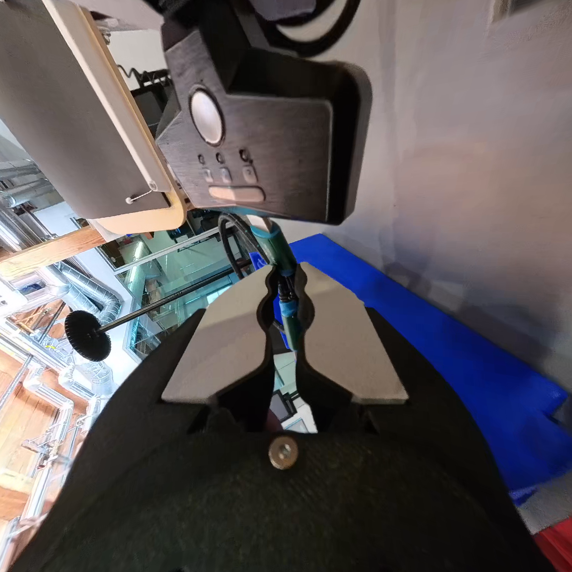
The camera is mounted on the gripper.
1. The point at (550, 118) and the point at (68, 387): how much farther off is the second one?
around 98.9 inches
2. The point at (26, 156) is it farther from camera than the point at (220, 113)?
yes
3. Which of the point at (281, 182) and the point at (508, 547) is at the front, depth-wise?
the point at (508, 547)
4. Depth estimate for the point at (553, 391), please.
around 5.3 inches
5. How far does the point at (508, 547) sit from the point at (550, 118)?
around 5.6 inches
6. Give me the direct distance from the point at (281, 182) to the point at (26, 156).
around 200.4 inches
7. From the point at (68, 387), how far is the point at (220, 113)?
around 143.4 inches
